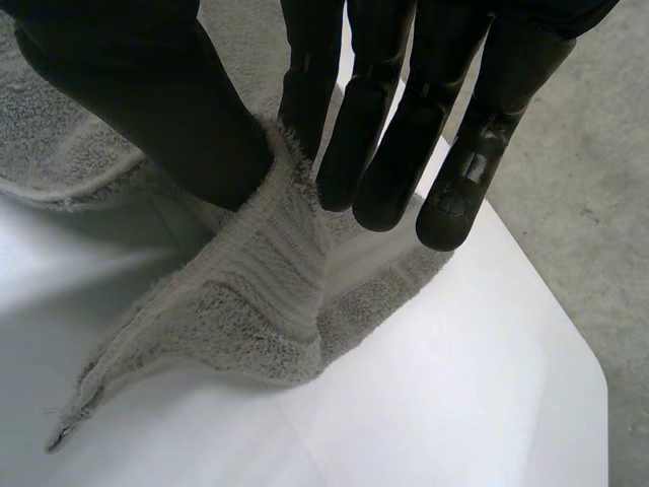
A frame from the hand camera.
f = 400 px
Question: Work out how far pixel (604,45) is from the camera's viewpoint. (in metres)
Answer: 0.52 m.

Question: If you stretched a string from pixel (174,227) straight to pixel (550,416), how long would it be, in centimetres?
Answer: 43 cm.

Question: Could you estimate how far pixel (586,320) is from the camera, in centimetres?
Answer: 62 cm.

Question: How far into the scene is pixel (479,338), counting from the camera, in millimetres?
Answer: 401 mm.

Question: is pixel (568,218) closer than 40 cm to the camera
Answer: No.

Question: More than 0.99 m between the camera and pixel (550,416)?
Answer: No.

